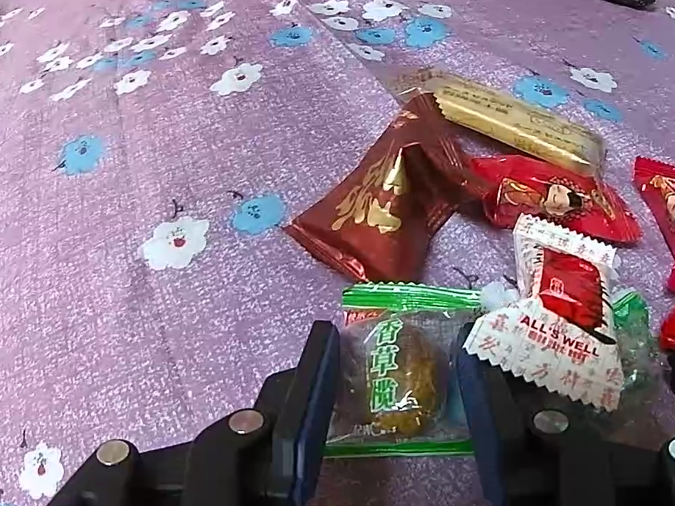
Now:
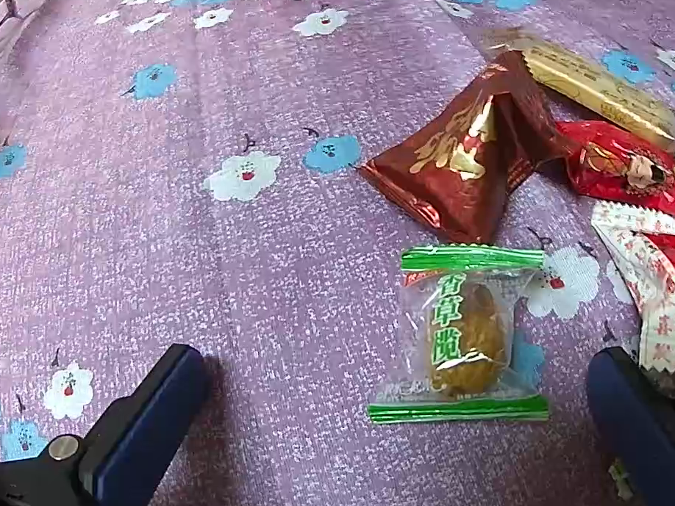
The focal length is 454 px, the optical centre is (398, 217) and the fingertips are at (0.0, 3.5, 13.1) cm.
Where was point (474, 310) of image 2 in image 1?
[411, 357]
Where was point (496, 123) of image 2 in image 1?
[408, 174]
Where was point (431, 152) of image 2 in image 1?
[350, 208]
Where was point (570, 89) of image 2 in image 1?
[483, 126]
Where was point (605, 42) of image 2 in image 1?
[516, 70]
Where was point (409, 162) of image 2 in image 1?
[330, 219]
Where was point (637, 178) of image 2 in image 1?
[555, 206]
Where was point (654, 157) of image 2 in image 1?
[570, 184]
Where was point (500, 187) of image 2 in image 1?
[420, 233]
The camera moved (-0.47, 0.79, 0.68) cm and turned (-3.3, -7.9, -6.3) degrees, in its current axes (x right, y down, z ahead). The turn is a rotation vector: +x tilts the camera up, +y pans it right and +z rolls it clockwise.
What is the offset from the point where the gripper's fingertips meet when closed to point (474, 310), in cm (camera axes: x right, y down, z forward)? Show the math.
Same point in image 1: (411, 357)
Lens distortion: too large to triangulate
Estimated depth ≈ 10.6 cm
Right of the camera = (x - centre x) × depth / focal length = (474 - 398) × 10.6 / 454 = 1.8 cm
Down from the camera = (y - centre y) × depth / focal length = (310 - 217) × 10.6 / 454 = 2.2 cm
From the fingertips = (right, down, depth) - fingertips = (1.8, 2.2, 10.6) - (0.0, 3.5, 13.1) = (1.8, -1.3, -2.5) cm
Would the fingertips close on that exact spot? no
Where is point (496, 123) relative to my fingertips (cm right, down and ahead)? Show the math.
Same point in image 1: (408, 174)
Lens distortion: too large to triangulate
Estimated depth ≈ 12.9 cm
Right of the camera ≈ 2.9 cm
Down from the camera ≈ -2.8 cm
From the fingertips = (right, down, depth) - fingertips = (2.9, -2.8, 12.9) - (0.0, 3.5, 13.1) = (2.9, -6.3, -0.2) cm
Would the fingertips close on that exact spot? no
